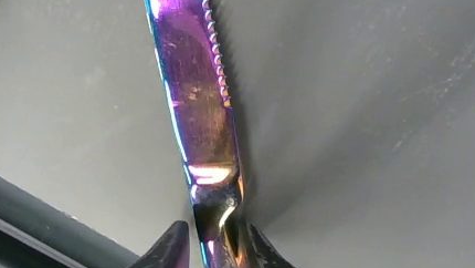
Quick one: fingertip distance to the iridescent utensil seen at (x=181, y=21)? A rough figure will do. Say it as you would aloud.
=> seven centimetres
